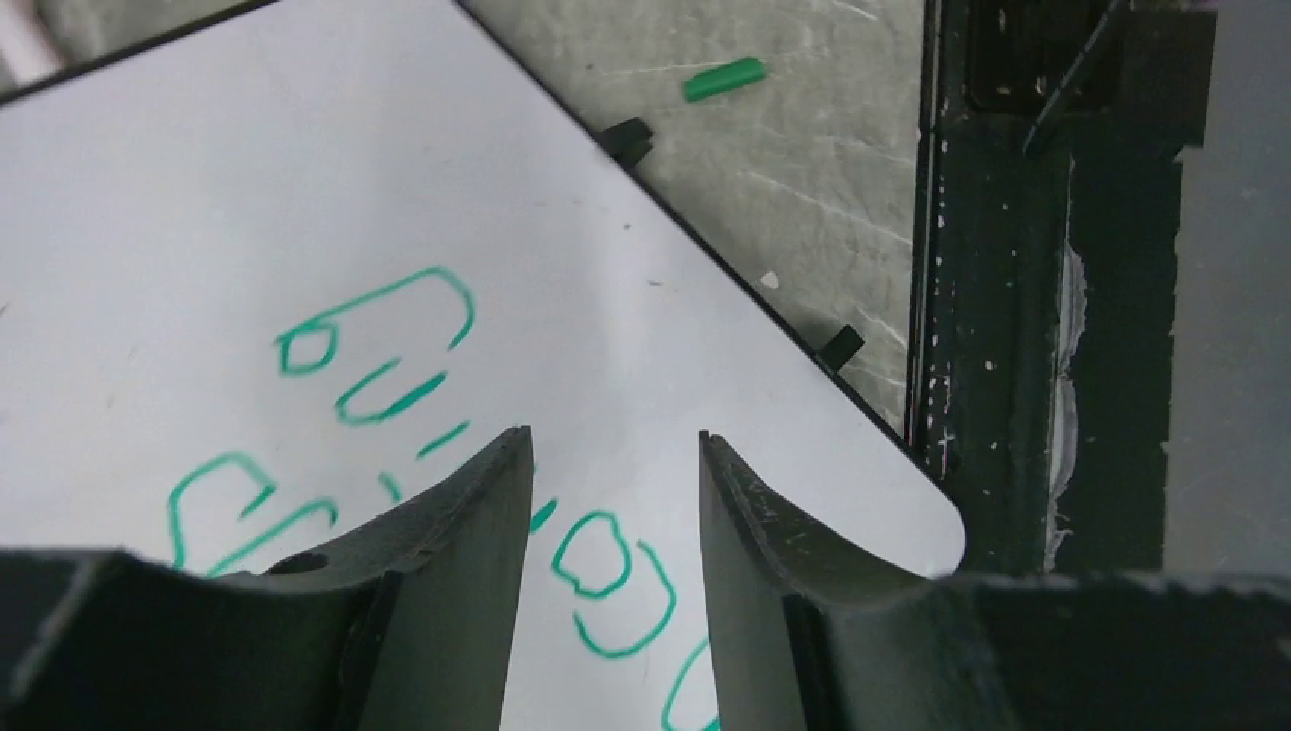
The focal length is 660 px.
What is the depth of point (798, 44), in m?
0.346
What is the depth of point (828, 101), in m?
0.345
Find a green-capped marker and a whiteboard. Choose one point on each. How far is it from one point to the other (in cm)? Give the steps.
Green-capped marker: at (742, 72), depth ~ 34.2 cm
Whiteboard: at (343, 267), depth ~ 26.4 cm
Difference in the image plane ~ 20.7 cm
Depth difference = 34.2 - 26.4 = 7.8 cm
Total distance = sqrt(difference in the image plane**2 + depth difference**2) = sqrt(20.7**2 + 7.8**2) = 22.1 cm
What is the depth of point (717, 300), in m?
0.318
